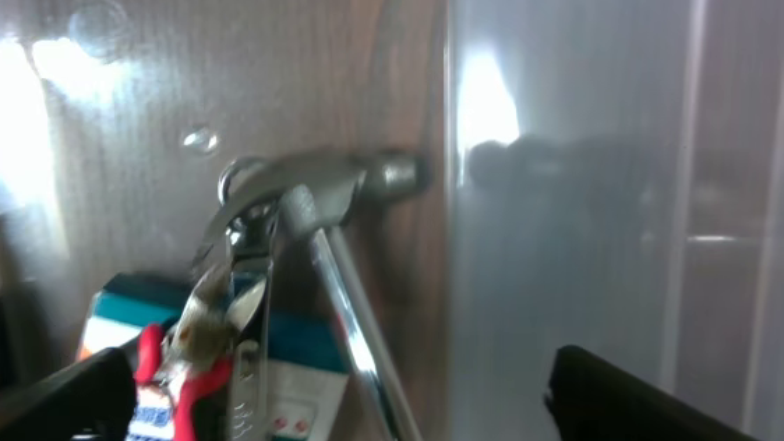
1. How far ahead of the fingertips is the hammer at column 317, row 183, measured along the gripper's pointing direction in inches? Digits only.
2.3
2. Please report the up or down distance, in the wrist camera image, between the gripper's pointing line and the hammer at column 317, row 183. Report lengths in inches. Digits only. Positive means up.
+0.9
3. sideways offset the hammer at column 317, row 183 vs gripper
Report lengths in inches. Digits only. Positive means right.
-0.2
